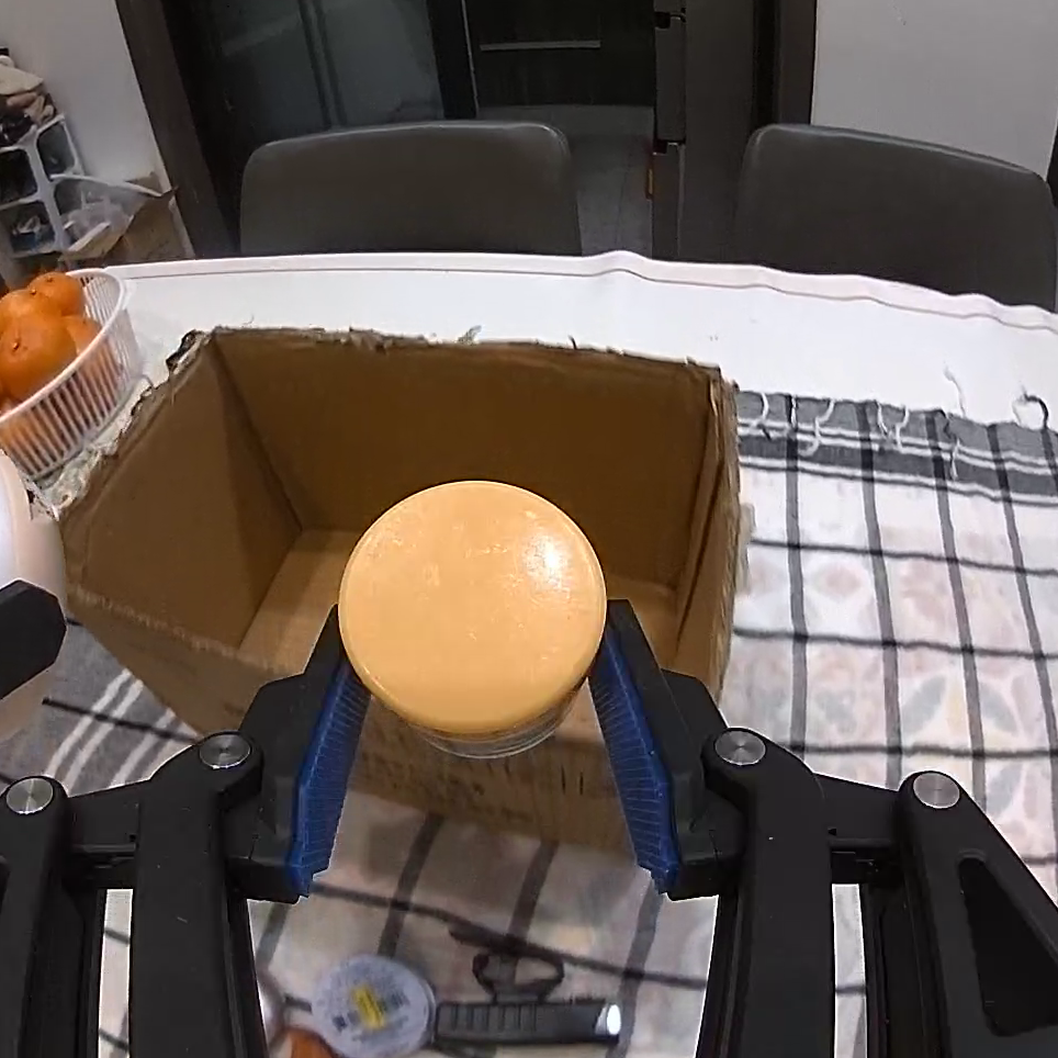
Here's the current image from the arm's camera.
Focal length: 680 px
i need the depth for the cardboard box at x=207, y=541 0.312 m
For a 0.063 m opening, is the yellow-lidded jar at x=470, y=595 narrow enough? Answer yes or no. yes
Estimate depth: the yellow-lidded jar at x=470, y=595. 0.096 m
